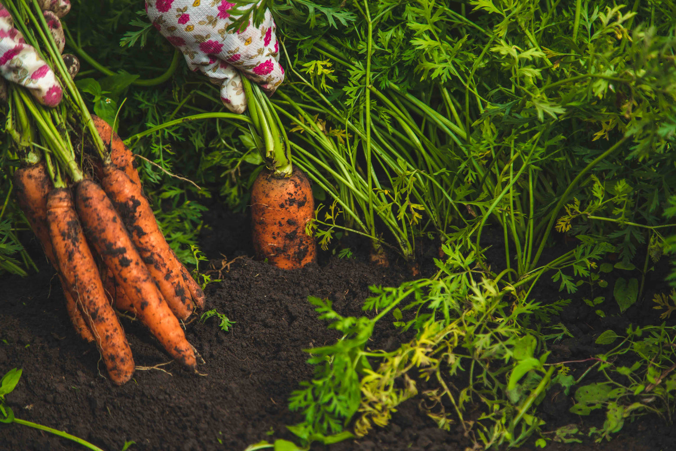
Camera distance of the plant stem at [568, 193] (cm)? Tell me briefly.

52.5 cm or so.

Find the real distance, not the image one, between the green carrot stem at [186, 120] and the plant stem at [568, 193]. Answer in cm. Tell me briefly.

Best guess: 33.8 cm.

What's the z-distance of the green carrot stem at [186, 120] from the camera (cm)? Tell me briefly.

Roughly 57.6 cm from the viewpoint.

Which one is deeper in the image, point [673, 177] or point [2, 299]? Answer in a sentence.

I'd go with point [2, 299].

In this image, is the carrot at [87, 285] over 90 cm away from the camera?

No

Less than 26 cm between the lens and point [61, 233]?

No

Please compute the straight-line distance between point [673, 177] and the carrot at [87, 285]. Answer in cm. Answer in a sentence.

My estimate is 46.9 cm.

